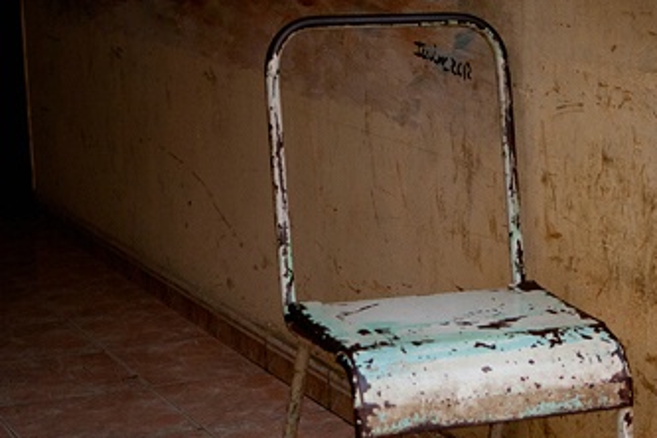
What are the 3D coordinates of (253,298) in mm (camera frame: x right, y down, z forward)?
(-210, 227, 4657)

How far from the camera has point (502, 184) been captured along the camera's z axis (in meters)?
3.31

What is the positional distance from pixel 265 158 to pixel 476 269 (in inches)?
46.9

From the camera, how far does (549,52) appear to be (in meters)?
3.05

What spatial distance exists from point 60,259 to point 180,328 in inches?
46.3

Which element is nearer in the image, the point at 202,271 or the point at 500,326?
the point at 500,326

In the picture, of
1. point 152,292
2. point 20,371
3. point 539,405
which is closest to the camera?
point 539,405

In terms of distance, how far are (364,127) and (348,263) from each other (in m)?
0.36

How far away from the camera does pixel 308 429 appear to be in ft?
13.3

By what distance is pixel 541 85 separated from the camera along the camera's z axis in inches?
122

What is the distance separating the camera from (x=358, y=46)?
390 centimetres

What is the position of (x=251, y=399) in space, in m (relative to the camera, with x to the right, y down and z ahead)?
(-0.20, 0.47, 4.27)

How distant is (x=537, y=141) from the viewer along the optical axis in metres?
3.13

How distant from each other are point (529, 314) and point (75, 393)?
195 centimetres

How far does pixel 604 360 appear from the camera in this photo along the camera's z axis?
2.58 m

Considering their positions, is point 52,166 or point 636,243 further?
point 52,166

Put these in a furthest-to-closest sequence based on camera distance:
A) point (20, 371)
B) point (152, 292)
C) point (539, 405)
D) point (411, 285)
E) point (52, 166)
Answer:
point (52, 166), point (152, 292), point (20, 371), point (411, 285), point (539, 405)

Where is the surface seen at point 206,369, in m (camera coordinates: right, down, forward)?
(-0.34, 0.42, 4.57)

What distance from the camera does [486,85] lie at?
334 cm

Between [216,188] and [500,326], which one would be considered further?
[216,188]

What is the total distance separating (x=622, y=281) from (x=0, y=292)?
3.11 meters

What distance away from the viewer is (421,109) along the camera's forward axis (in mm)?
3633

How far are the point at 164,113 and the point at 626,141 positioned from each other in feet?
8.92
